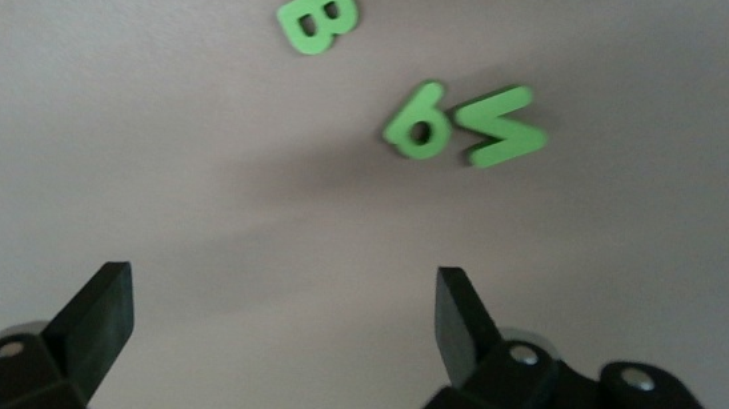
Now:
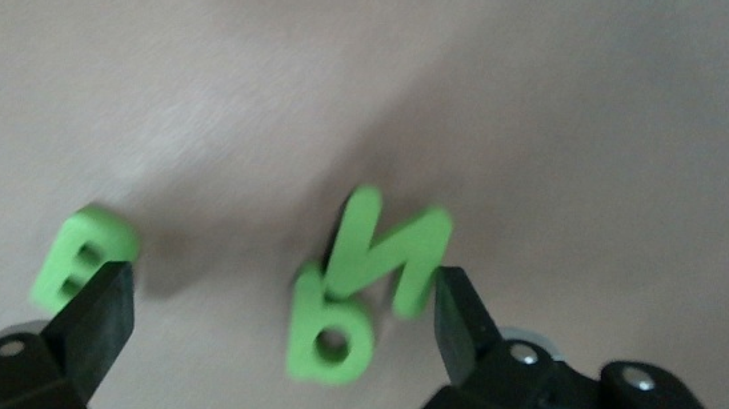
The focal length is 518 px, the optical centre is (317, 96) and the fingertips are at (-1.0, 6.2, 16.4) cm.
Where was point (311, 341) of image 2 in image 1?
[411, 123]
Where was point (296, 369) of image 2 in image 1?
[391, 135]
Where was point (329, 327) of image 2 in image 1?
[427, 121]
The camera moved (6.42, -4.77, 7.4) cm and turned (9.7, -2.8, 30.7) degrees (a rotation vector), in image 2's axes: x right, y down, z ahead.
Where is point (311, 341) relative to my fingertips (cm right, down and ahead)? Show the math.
Match in image 1: (411, 123)
Lens distortion: small
With the camera's turn undone = (411, 123) rotated by (-9.7, 2.8, -30.7) degrees = (462, 149)
Shift in y = 149 - 341 = -192 px
Pixels from centre = 149 - 96 = 53 px
Depth = (focal length · move down - pixels from centre · move ahead) / shift = (518 · (-4.77) - 53 · 7.4) / (-192) = (-2470.86 - 392.2) / (-192) = -2863.06 / (-192) = 14.9 cm
Right of the camera = (x - centre x) · depth / focal length = (311 - 317) · 14.9 / 518 = -0.2 cm
Down from the camera = (y - centre y) · depth / focal length = (341 - 96) · 14.9 / 518 = 7.0 cm
From the fingertips = (right, down, depth) - fingertips = (-0.2, 7.0, 14.9) - (-1.0, 6.2, 16.4) = (0.8, 0.8, -1.5) cm
Between the fingers? yes
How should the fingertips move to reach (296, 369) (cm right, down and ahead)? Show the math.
Match in image 1: (391, 135)
Lens distortion: small
With the camera's turn undone = (391, 135) rotated by (-9.7, 2.8, -30.7) degrees = (451, 170)
Shift in y = 170 - 369 = -199 px
Pixels from centre = 170 - 96 = 74 px
Depth = (focal length · move down - pixels from centre · move ahead) / shift = (518 · (-4.77) - 74 · 7.4) / (-199) = (-2470.86 - 547.6) / (-199) = -3018.46 / (-199) = 15.2 cm
Right of the camera = (x - centre x) · depth / focal length = (296 - 317) · 15.2 / 518 = -0.6 cm
Down from the camera = (y - centre y) · depth / focal length = (369 - 96) · 15.2 / 518 = 8.0 cm
From the fingertips = (right, down, depth) - fingertips = (-0.6, 8.0, 15.2) - (-1.0, 6.2, 16.4) = (0.4, 1.8, -1.2) cm
Between the fingers? maybe
